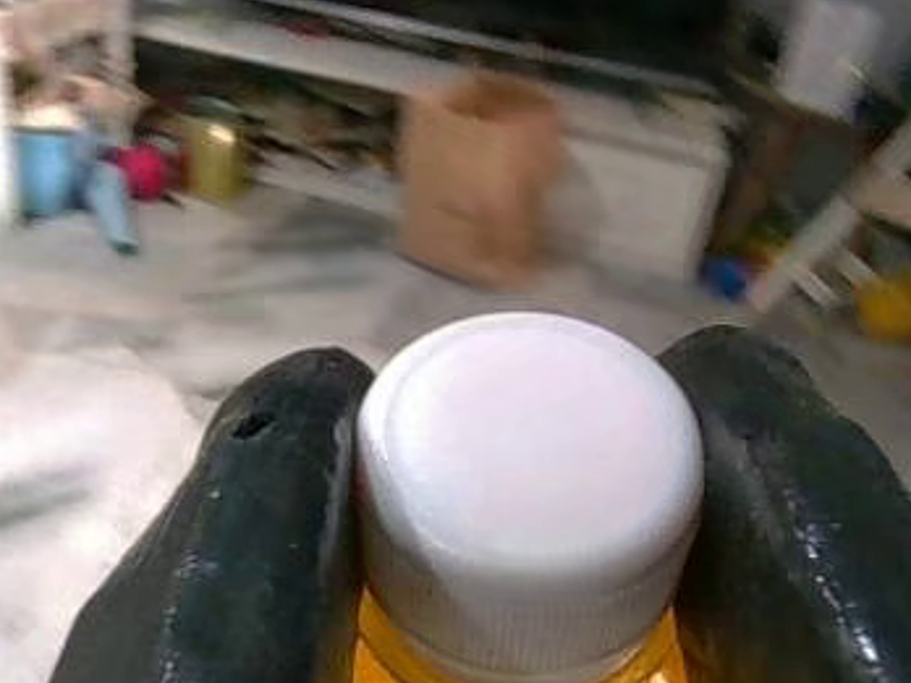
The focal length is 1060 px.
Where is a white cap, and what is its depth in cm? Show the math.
Location: (527, 446)
Edge pixels: (367, 507), (697, 507)
Apparent size = 697 - 367 = 330 px
Physical size: about 2.4 cm
Depth = focal length * physical size / apparent size = 1060 * 2.4 / 330 = 7.7 cm
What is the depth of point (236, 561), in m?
0.063
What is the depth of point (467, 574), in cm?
7.4
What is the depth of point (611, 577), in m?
0.074
